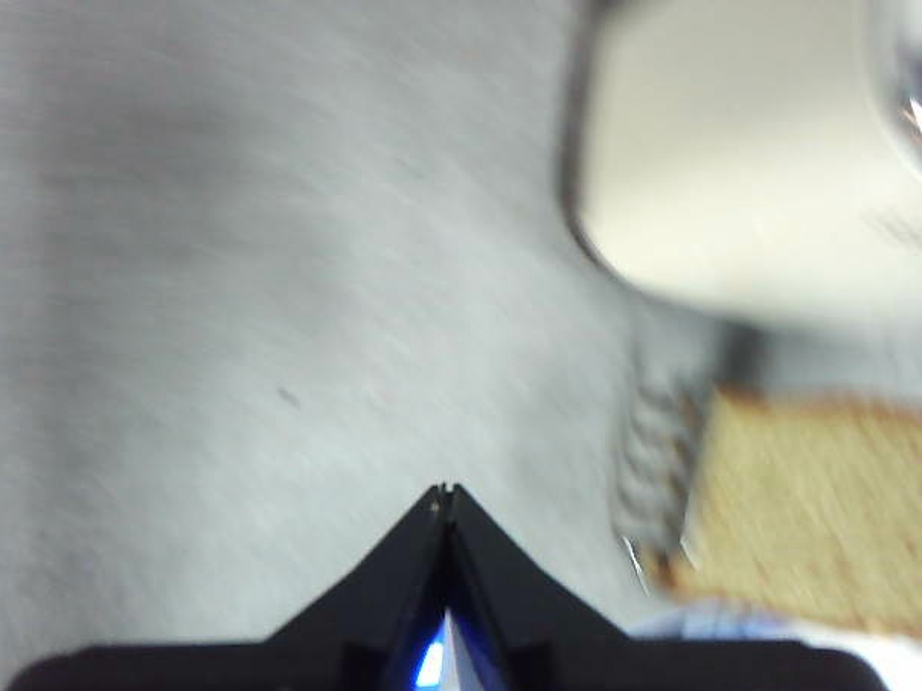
the bread side-to-side offset from the gripper axis: 6 inches to the right
EE vertical move in image to aim at the bread: down
gripper approach distance the bread: 6 inches
